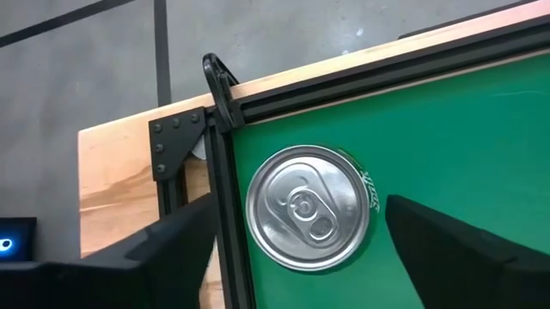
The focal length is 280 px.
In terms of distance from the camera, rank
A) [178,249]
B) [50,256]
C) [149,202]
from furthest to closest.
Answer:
[50,256]
[149,202]
[178,249]

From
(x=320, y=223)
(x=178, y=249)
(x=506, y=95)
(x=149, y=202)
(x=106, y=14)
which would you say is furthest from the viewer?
(x=106, y=14)

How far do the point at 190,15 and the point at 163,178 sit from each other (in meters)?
1.313

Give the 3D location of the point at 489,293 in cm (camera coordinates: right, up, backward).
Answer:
(4.7, -3.0, -6.1)

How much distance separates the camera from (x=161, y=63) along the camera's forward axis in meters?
1.324

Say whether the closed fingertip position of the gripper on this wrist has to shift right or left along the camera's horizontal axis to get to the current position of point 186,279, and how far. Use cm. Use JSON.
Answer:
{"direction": "left", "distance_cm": 3.6}

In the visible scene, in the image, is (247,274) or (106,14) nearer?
(247,274)

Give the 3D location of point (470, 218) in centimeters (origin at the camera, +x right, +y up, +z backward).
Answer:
(14.5, -4.6, -20.6)

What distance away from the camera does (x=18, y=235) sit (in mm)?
1398

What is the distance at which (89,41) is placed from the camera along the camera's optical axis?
1465mm

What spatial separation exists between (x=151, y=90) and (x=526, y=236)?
4.634 feet

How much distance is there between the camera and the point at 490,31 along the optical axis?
212mm

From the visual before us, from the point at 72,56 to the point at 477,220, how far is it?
1.884 meters

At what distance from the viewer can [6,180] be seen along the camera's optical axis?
1.486 m

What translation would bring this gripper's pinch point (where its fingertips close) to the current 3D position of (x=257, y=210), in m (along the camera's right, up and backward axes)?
(-0.019, -0.005, -0.015)

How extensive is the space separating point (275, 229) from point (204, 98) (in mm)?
202

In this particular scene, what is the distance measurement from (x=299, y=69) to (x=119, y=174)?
0.716 feet

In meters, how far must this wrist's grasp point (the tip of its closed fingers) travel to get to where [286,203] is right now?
0.012

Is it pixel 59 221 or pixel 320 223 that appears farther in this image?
pixel 59 221

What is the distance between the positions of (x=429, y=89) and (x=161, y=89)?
1295mm

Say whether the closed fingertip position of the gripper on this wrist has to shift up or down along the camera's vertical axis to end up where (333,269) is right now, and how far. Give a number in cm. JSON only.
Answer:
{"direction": "down", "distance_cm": 2.8}

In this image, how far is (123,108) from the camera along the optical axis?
52.93 inches

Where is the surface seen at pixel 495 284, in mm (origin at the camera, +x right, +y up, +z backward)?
(47, -27, -59)

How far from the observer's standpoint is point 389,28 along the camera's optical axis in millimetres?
1065

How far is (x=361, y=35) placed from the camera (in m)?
1.093

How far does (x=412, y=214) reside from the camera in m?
0.087

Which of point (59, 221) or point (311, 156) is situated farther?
point (59, 221)
